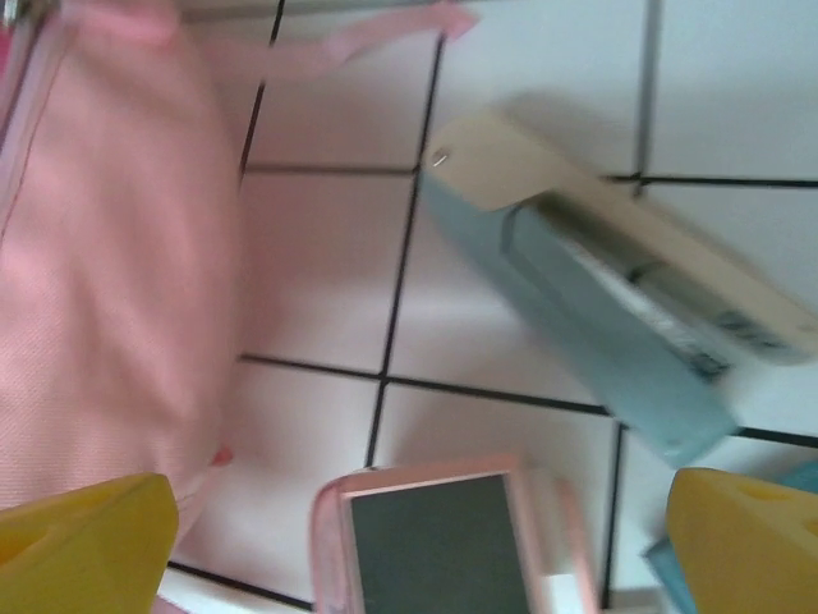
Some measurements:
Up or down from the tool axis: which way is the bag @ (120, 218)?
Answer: In gripper coordinates, pointing straight at the bag @ (120, 218) requires the gripper to move up.
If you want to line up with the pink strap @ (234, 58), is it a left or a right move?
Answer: Hmm, left.
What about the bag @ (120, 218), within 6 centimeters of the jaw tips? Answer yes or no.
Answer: no
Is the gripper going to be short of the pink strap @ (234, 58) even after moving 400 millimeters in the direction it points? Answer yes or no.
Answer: no
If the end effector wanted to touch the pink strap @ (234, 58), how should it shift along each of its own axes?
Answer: Move the gripper 10.5 centimeters left, 7.5 centimeters up and 26.0 centimeters forward.
